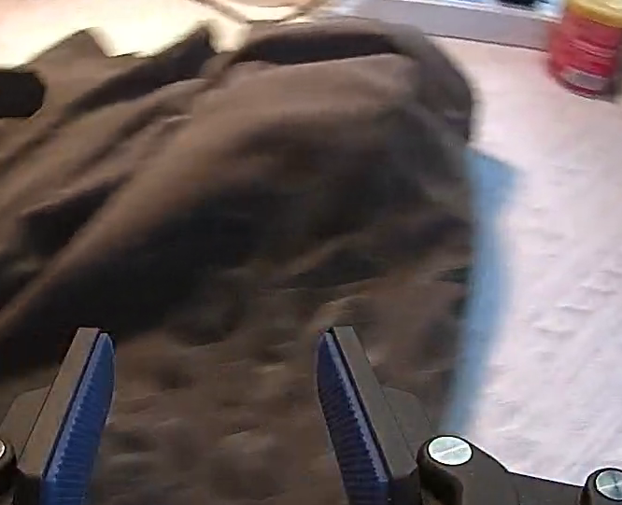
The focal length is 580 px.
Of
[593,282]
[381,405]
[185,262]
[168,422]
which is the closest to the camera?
[381,405]

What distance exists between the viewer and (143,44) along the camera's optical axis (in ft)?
1.140

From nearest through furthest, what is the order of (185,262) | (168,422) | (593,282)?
1. (168,422)
2. (185,262)
3. (593,282)

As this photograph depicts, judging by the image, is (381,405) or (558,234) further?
(558,234)

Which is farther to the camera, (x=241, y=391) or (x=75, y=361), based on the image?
(x=241, y=391)

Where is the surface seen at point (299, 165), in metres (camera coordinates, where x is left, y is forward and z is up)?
(0.004, 0.222, 0.033)

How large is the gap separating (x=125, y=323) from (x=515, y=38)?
0.331 m

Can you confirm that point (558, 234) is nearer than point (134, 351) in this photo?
No

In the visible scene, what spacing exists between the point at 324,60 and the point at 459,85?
0.075 metres

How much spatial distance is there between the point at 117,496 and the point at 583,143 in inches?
11.84

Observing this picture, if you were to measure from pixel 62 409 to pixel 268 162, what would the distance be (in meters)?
0.147

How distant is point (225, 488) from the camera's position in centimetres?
15.6

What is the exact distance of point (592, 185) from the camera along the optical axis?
0.288 meters

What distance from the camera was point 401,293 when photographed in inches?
8.18

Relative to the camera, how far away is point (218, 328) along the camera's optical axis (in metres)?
0.189

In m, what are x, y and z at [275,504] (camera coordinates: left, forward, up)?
(0.008, 0.156, -0.073)

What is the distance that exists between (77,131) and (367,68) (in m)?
0.135

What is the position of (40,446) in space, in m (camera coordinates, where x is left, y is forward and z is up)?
(0.039, 0.076, -0.030)

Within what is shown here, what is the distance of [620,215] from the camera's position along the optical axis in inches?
10.81

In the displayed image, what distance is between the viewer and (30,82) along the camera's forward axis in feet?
0.591

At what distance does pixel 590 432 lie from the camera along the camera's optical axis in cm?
19.9

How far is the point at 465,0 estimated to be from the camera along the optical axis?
0.365 m

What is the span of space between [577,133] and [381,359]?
21.5 cm
